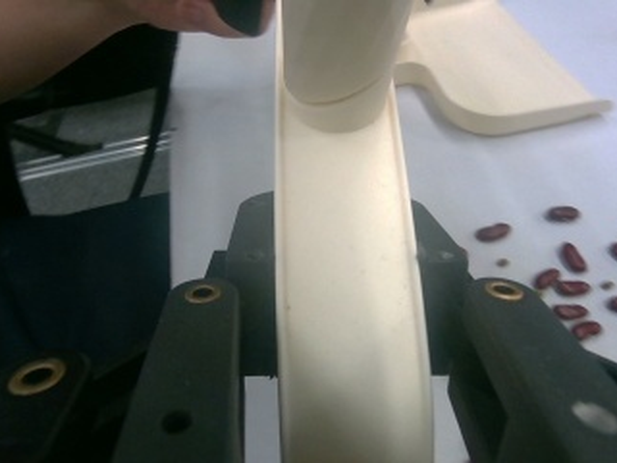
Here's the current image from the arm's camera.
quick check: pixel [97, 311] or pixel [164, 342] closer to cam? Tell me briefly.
Pixel [164, 342] is closer.

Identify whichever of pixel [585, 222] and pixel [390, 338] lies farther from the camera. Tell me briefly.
Pixel [585, 222].

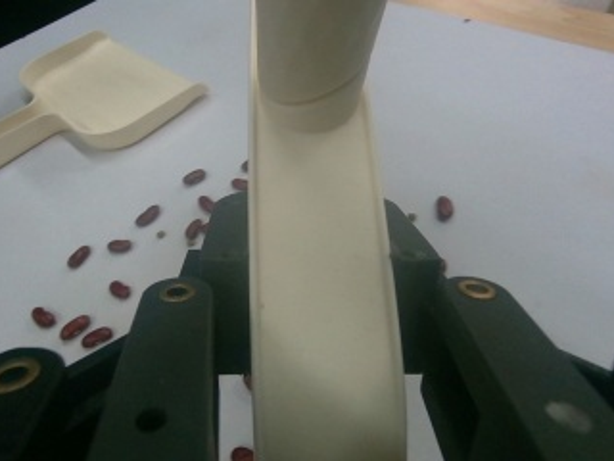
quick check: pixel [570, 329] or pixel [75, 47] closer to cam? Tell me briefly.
Pixel [570, 329] is closer.

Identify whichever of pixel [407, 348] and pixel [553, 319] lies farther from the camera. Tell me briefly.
Pixel [553, 319].

